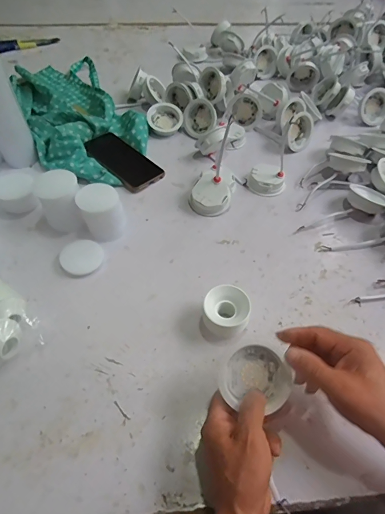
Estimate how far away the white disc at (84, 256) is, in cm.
52.0
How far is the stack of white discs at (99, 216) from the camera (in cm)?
53.1
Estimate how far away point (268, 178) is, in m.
0.622
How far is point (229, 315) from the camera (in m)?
0.425
